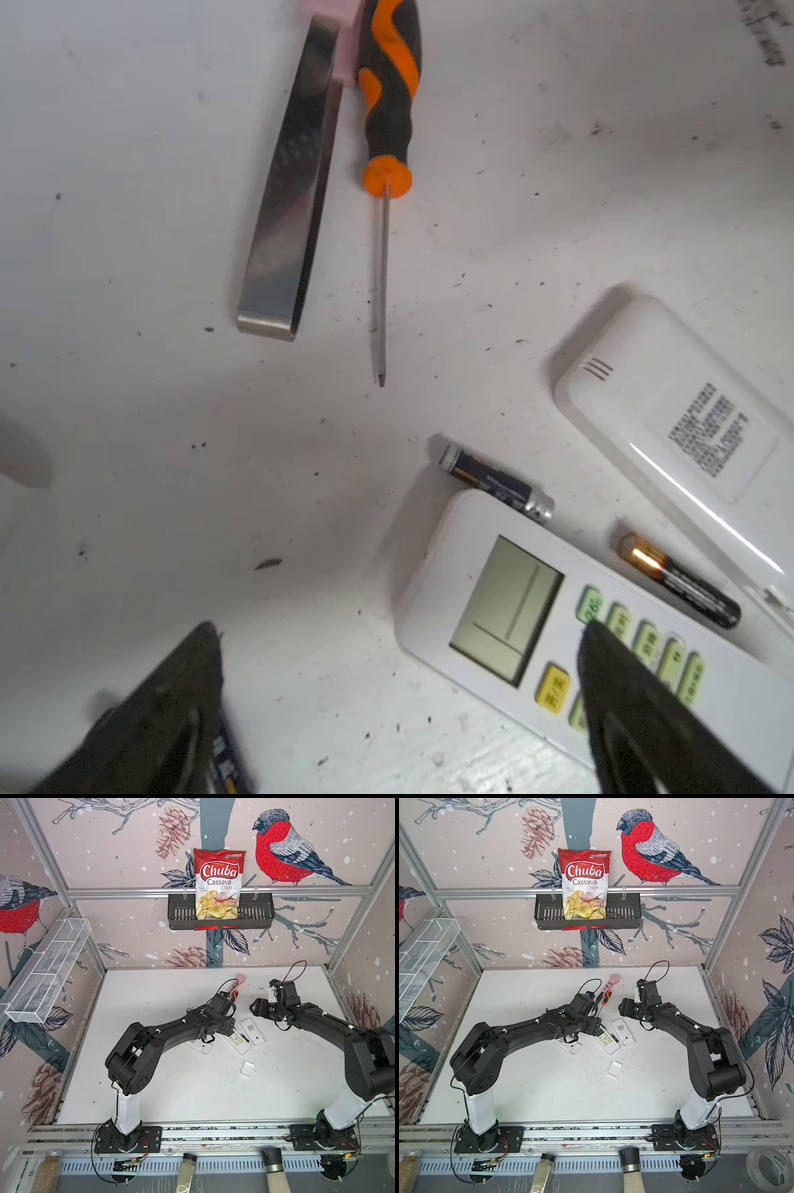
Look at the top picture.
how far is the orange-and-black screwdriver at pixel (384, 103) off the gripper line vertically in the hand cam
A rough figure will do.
That's 0.10 m up, gripper frame.
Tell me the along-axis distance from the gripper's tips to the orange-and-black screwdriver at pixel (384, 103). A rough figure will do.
It's 0.14 m.
